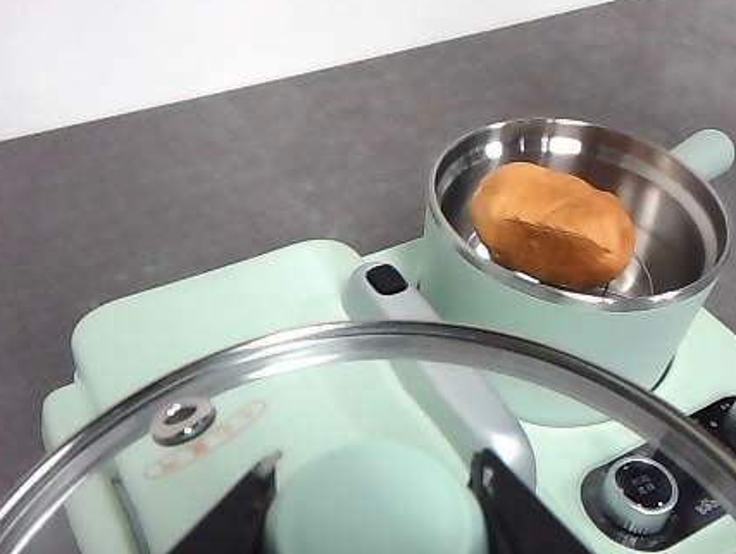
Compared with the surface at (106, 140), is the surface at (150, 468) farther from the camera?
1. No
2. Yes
1
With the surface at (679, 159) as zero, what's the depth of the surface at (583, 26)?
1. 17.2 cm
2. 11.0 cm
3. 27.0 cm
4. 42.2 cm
4
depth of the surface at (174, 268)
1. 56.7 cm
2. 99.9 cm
1
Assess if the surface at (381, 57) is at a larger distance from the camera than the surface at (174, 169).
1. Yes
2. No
1
